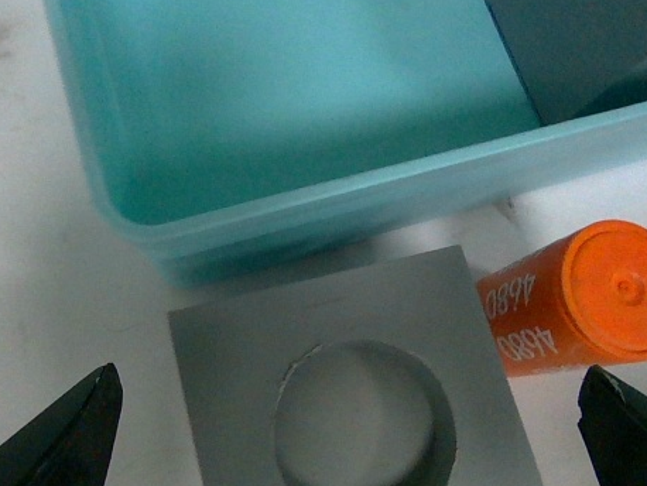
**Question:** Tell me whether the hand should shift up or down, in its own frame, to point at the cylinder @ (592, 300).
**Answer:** For pointing at the cylinder @ (592, 300), the required vertical shift in gripper coordinates is down.

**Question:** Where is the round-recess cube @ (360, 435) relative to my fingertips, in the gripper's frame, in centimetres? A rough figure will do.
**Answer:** The gripper should go 1 cm to the right, 5 cm down and 3 cm forward.

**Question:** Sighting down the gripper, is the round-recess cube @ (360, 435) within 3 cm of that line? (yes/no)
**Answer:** no

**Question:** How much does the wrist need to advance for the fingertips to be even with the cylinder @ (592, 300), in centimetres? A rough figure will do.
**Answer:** 6 cm along the approach axis.

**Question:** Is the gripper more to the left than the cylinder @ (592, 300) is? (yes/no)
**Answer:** yes

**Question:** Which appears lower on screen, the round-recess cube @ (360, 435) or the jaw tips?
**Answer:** In the frame, the round-recess cube @ (360, 435) appears lower than the jaw tips.

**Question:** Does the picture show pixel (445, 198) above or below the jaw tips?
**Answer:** In the picture, pixel (445, 198) is above the jaw tips.

